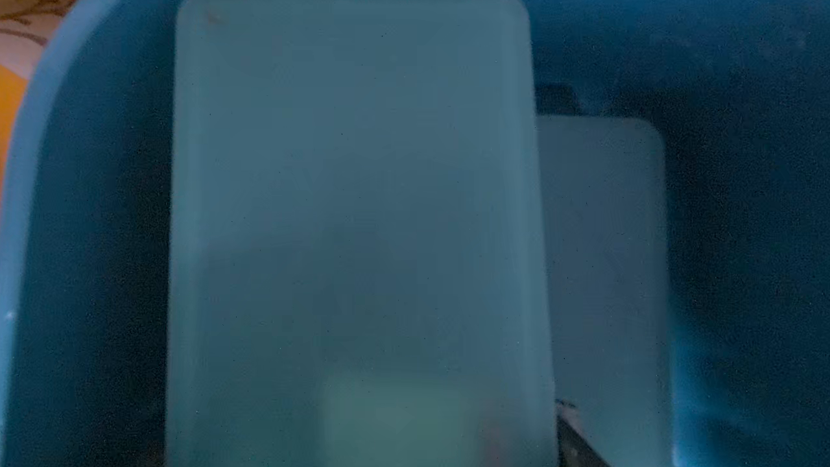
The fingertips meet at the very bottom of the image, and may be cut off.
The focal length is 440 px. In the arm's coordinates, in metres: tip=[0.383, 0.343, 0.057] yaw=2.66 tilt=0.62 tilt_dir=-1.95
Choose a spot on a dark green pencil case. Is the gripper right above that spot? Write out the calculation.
Dark green pencil case: at (353, 222)
Spot straight below the gripper: (372, 446)
Offset right in the image: about -0.002 m
Offset up in the image: about 0.043 m
Image right, in the arm's axes = (cos(yaw), sin(yaw)) = (cos(2.66), sin(2.66)) = (-0.886, 0.463)
Image up, in the arm's axes = (-sin(yaw), cos(yaw)) = (-0.463, -0.886)
Move = offset right * image right + offset up * image up = -0.002 * (-0.886, 0.463) + 0.043 * (-0.463, -0.886) = (-0.018, -0.039) m
Goal = tip + move = (0.383, 0.343) + (-0.018, -0.039) = (0.365, 0.304) m
Distance to move = sqrt((-0.018)^2 + (-0.039)^2) = 0.043 m
Lined up (within 0.02 m)? 0.043 >= 0.02, so no
